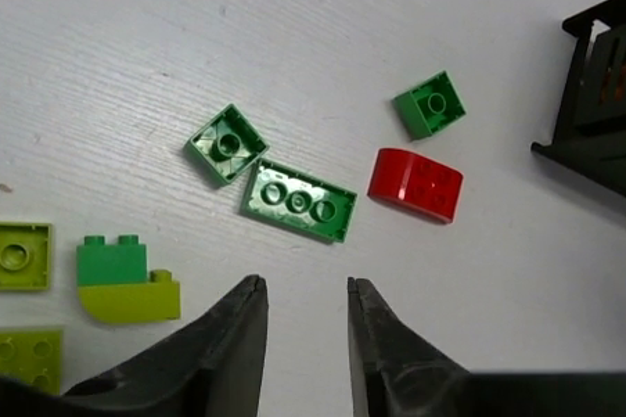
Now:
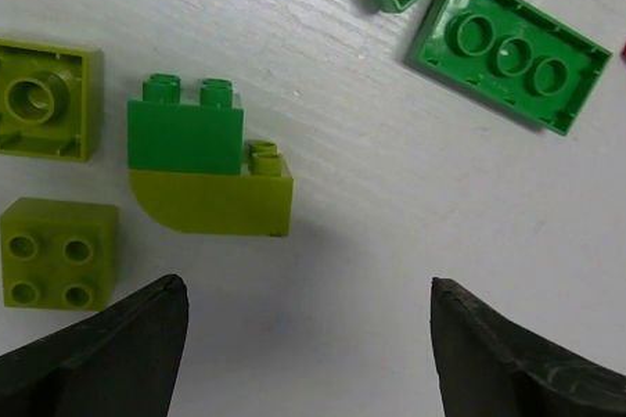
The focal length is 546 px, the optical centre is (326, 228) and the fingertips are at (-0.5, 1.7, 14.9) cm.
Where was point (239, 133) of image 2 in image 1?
[144, 259]
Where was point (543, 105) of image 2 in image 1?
[327, 227]
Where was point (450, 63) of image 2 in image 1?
[266, 209]
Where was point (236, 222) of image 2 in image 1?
[146, 312]
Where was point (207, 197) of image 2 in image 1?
[127, 298]
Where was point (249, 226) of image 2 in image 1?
[155, 314]
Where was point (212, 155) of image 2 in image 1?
[129, 273]
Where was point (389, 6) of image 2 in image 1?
[224, 183]
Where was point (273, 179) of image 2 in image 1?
[167, 283]
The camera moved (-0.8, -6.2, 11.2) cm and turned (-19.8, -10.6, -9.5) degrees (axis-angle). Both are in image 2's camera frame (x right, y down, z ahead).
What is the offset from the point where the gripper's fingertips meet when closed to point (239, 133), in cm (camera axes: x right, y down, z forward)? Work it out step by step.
Match in image 1: (144, 259)
Lens distortion: small
With the camera's turn undone = (144, 259) rotated by (19.8, 10.6, 9.5) degrees = (259, 46)
Disparity in y = 46 - 133 = -87 px
Pixels from centre = 46 - 228 = -182 px
Depth = (focal length · move down - pixels from centre · move ahead) / disparity = (546 · (-6.2) - (-182) · 11.2) / (-87) = (-3385.2 - (-2038.4)) / (-87) = -1346.8 / (-87) = 15.5 cm
Right of the camera = (x - centre x) · depth / focal length = (239 - 326) · 15.5 / 546 = -2.5 cm
Down from the camera = (y - centre y) · depth / focal length = (133 - 228) · 15.5 / 546 = -2.7 cm
Offset = (right, down, depth) - fingertips = (-2.5, -2.7, 15.5) - (-0.5, 1.7, 14.9) = (-2.0, -4.4, 0.6) cm
Between the fingers? no
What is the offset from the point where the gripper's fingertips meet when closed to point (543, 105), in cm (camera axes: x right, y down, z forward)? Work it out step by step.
Match in image 1: (327, 227)
Lens distortion: small
With the camera's turn undone = (327, 227) rotated by (19.8, 10.6, 9.5) degrees = (450, 38)
Disparity in x = 450 - 543 = -93 px
Pixels from centre = 450 - 326 = 124 px
Depth = (focal length · move right - pixels from centre · move ahead) / disparity = (546 · (-0.8) - 124 · 11.2) / (-93) = (-436.8 - 1388.8) / (-93) = -1825.6 / (-93) = 19.6 cm
Right of the camera = (x - centre x) · depth / focal length = (543 - 326) · 19.6 / 546 = 7.8 cm
Down from the camera = (y - centre y) · depth / focal length = (105 - 228) · 19.6 / 546 = -4.4 cm
Offset = (right, down, depth) - fingertips = (7.8, -4.4, 19.6) - (-0.5, 1.7, 14.9) = (8.3, -6.1, 4.7) cm
Between the fingers? no
